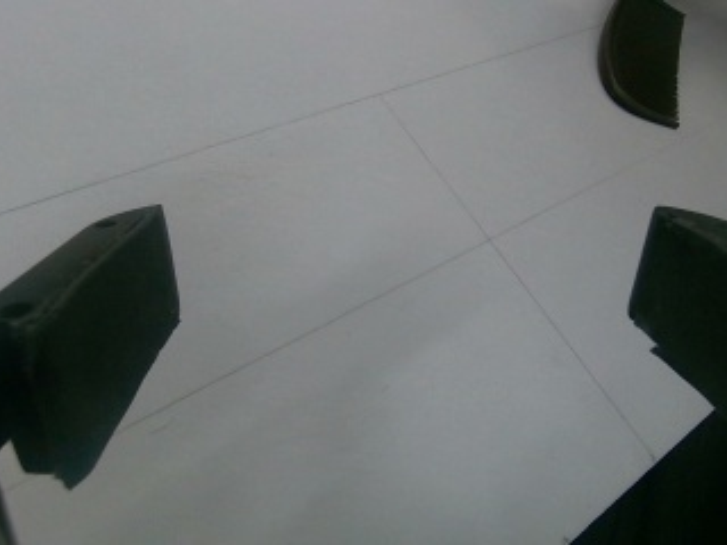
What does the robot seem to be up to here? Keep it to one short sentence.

The gripper is open over a white surface with nothing between its jaws, perhaps about to reach for something.

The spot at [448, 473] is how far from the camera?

6.6 inches or so.

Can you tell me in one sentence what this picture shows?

Two dark gripper jaws are held open over a pale surface marked with thin lines, with a dark, curved object with a toothed edge at the top right and a black area in the bottom right corner.

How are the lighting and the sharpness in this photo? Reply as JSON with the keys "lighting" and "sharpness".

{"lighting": "dim", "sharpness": "slightly soft and grainy"}

